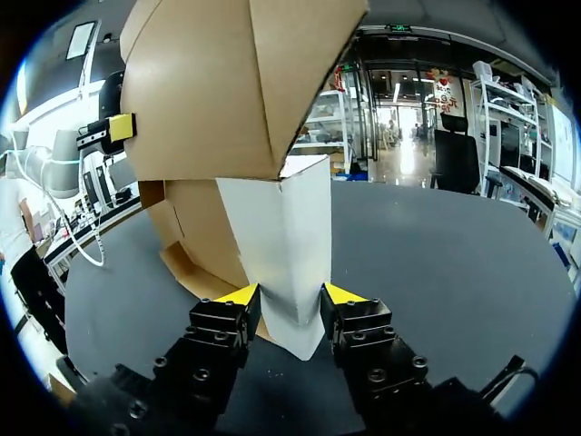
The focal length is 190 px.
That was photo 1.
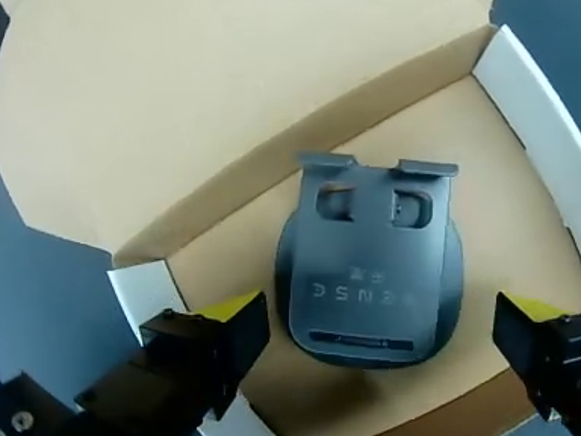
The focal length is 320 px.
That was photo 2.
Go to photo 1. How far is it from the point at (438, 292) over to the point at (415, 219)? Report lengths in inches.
About 6.4 in.
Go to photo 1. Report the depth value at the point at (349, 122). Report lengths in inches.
The point at (349, 122) sits about 92.4 in away.
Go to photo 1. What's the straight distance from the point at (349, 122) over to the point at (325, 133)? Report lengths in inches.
Looks like 14.9 in.
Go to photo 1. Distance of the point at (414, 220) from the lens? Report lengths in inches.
Approximately 10.7 in.
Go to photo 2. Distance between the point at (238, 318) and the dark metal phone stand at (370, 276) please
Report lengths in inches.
It's about 2.1 in.
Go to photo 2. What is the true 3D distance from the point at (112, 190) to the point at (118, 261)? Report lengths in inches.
I'd say 1.5 in.
